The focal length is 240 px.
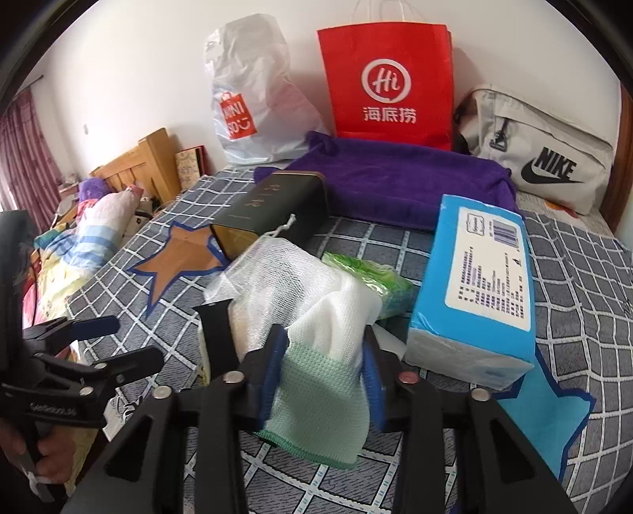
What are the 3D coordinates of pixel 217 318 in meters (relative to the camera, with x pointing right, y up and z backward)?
(-0.076, -0.036, -0.164)

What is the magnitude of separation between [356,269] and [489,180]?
0.990 feet

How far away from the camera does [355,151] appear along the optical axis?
424mm

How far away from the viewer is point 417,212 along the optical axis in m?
0.25

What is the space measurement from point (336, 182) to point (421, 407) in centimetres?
34.4

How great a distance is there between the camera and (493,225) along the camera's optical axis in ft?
0.56

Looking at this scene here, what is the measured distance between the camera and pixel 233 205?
24.4cm

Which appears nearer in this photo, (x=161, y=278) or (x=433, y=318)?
(x=433, y=318)

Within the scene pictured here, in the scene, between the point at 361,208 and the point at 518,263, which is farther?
the point at 361,208

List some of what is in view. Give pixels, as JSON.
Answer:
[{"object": "bed", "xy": [574, 277]}]

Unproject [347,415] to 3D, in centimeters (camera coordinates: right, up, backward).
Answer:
(1.3, -7.1, -10.2)

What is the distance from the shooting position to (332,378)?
100 millimetres

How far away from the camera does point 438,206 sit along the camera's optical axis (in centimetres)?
23.5

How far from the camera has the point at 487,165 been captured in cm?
31.3

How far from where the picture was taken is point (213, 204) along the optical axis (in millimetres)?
395

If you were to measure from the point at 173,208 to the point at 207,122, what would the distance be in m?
0.46

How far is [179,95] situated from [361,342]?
97.1 centimetres

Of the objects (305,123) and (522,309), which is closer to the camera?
(522,309)
